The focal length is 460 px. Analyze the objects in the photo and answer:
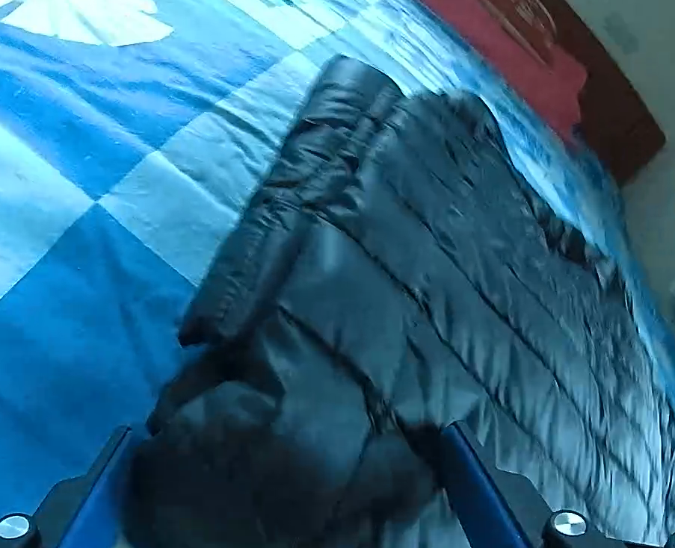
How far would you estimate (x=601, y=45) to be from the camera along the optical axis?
1444 mm

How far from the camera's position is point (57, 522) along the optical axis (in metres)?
0.062

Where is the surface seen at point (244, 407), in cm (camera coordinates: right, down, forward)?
(-2.0, 2.9, 9.5)

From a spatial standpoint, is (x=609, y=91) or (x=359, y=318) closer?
(x=359, y=318)

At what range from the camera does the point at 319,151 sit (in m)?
0.175

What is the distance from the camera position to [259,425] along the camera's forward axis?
9.2 centimetres

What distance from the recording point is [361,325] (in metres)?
0.124

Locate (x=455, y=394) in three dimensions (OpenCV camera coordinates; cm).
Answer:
(3.7, 3.6, 13.4)

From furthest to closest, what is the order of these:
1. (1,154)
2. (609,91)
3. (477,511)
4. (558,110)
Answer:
(609,91)
(558,110)
(1,154)
(477,511)

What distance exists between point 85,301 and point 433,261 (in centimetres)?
11.7

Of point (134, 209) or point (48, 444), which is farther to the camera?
point (134, 209)

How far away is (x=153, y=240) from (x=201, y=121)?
77 millimetres

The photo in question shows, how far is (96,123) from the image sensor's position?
155mm

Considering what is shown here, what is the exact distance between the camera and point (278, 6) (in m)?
0.361

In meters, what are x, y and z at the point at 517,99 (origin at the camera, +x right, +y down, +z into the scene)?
(0.489, -0.471, 1.101)

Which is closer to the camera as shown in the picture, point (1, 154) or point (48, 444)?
point (48, 444)

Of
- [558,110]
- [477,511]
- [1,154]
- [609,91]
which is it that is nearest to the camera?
[477,511]

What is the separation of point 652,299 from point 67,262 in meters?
1.365

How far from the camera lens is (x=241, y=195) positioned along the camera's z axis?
0.615ft

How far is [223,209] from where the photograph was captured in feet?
0.580

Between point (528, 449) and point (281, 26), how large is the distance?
0.339m

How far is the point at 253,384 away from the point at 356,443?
2.8cm

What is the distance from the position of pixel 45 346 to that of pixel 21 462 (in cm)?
3.3
